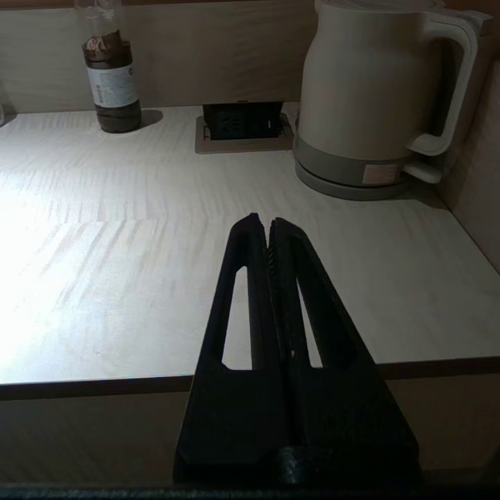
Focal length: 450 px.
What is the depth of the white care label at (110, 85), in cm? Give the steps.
Physical size ≈ 5.9 cm
Endpoints: (92, 89), (134, 81)
Size in pixels = √((134 - 92)² + (89 - 81)²) = 43 px
Depth = focal length × physical size / size in pixels = 450 × 5.9 / 43 = 61.7 cm
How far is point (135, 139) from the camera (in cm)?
63.4
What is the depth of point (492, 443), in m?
0.387
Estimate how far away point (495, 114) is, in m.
0.385
